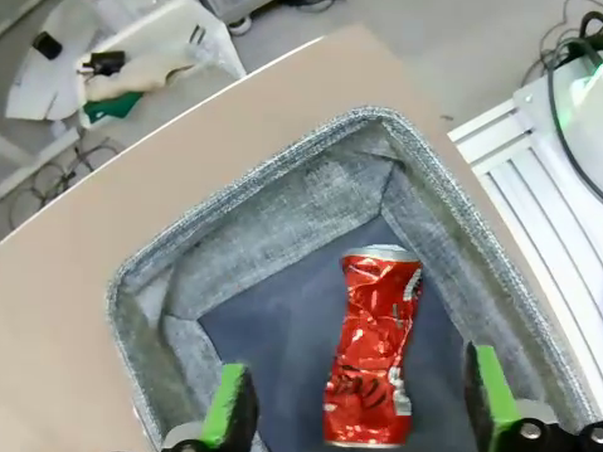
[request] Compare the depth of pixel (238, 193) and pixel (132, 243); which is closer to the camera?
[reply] pixel (238, 193)
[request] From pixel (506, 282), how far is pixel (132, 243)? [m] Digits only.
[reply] 0.283
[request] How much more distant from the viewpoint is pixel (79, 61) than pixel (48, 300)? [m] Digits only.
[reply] 0.882
